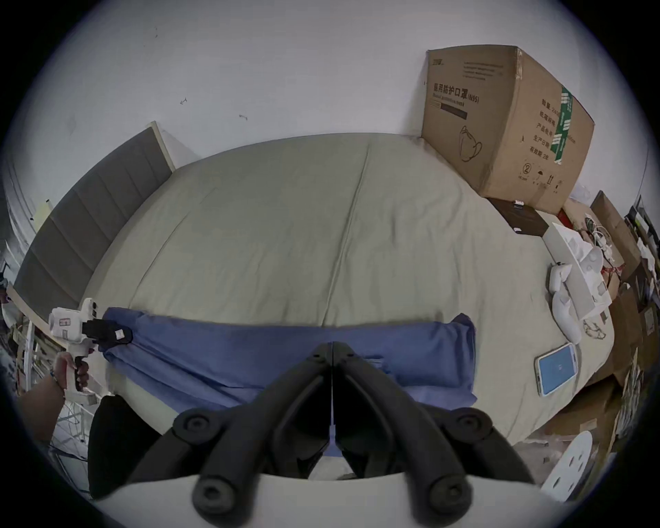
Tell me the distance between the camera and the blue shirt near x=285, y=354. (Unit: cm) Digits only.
23.8
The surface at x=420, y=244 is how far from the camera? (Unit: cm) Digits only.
34.6
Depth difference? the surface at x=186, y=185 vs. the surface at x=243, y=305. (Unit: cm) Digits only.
36.6
